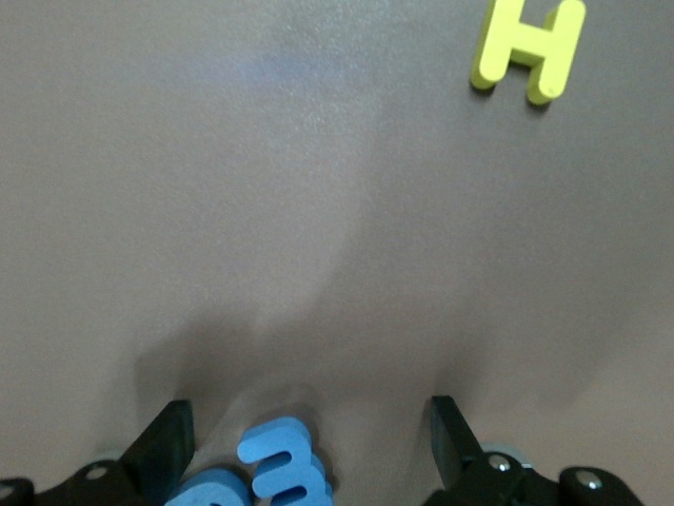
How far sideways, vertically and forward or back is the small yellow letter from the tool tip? 7.7 cm to the right, then 12.9 cm up, then 2.0 cm back
